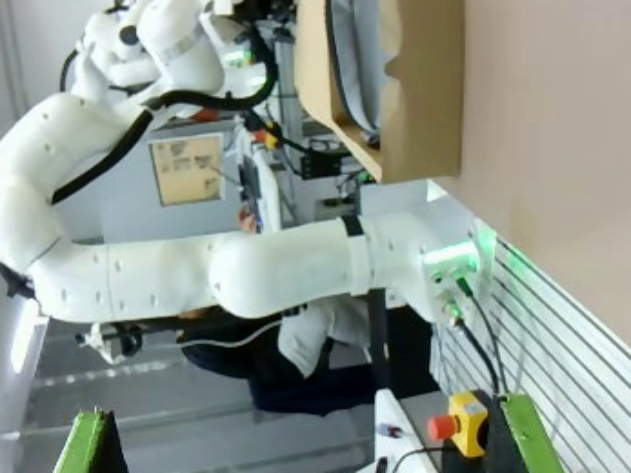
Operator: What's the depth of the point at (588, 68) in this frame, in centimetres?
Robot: 42.1 centimetres.
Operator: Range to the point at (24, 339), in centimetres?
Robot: Somewhere near 440.6 centimetres.
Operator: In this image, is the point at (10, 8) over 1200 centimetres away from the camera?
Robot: no
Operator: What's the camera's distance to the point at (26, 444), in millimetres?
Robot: 3759 millimetres from the camera.
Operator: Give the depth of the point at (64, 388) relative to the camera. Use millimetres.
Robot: I'd say 4272 millimetres.
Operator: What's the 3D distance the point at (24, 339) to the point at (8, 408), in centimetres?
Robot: approx 59.7 centimetres
